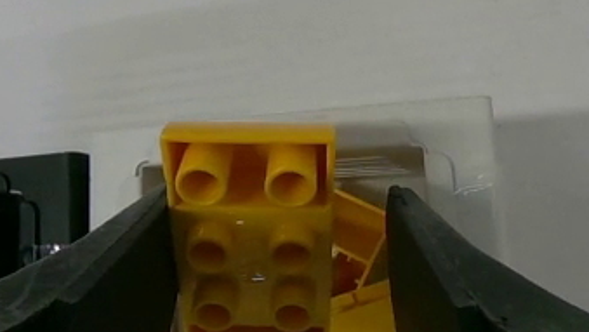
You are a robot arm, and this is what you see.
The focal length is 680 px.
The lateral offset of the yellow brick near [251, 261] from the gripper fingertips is 0.006 meters left.
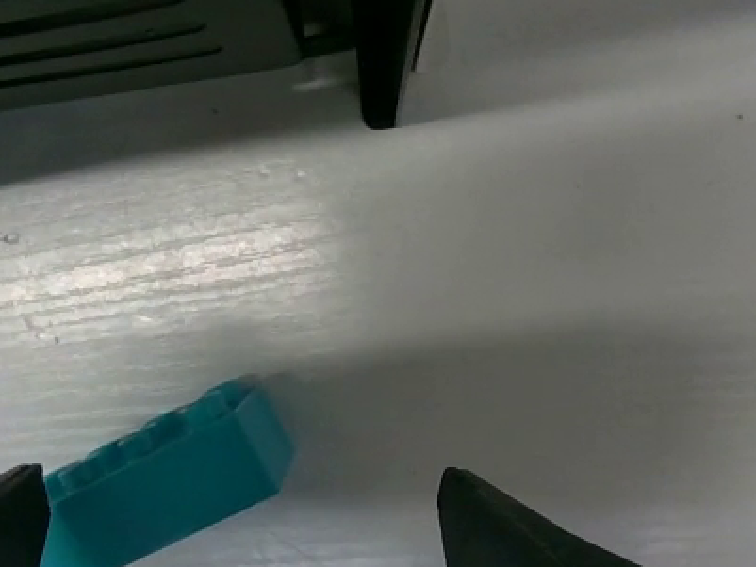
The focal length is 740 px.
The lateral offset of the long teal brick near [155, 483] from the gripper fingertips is 0.018 meters left.
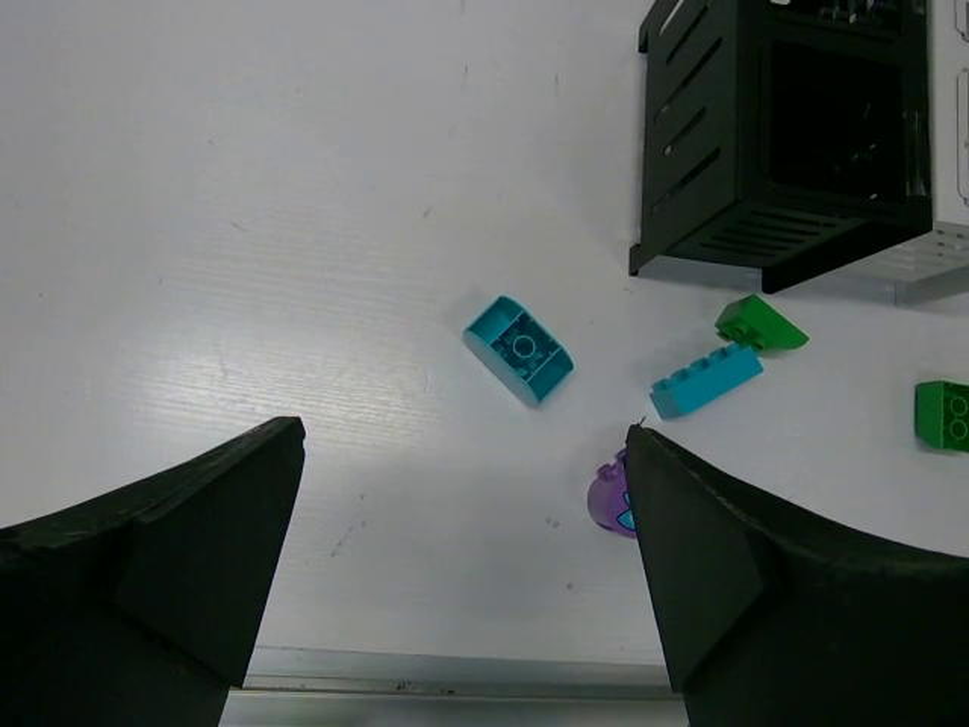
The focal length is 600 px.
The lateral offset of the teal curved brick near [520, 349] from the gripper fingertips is 0.026 meters right.
